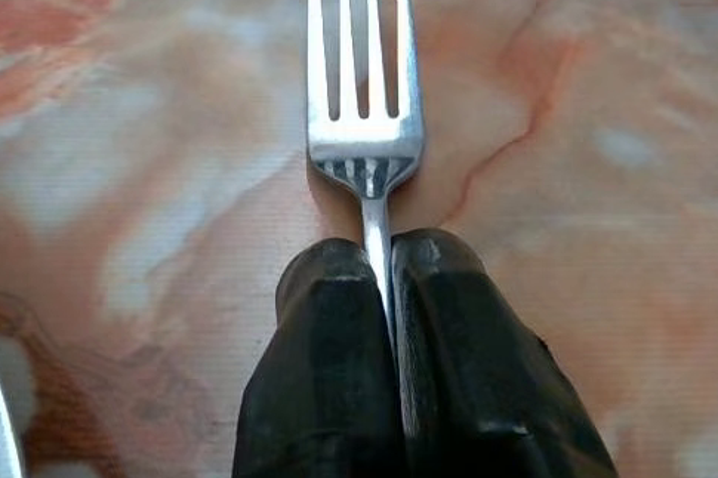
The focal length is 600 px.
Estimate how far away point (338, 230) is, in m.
0.12
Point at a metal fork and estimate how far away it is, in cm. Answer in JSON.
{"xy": [369, 154], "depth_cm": 12.1}
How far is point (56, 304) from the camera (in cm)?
10.7
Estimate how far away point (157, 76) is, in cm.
13.7
